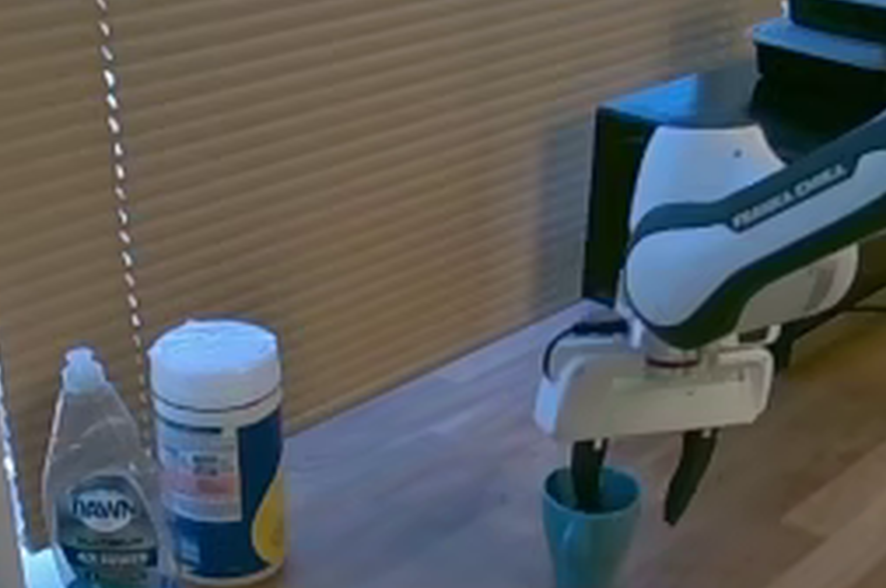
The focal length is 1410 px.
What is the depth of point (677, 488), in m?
1.196
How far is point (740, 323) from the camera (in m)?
0.944
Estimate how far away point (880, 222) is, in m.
0.824
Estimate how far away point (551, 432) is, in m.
1.107
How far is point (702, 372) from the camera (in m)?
1.125
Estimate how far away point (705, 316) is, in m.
0.923
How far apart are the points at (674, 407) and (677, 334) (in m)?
0.197
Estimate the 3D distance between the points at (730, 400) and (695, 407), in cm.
3.2
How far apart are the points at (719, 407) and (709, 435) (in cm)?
3.0
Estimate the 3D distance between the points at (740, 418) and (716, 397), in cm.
3.5
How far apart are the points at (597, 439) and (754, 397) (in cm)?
13.8
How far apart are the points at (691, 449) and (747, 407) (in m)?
0.056
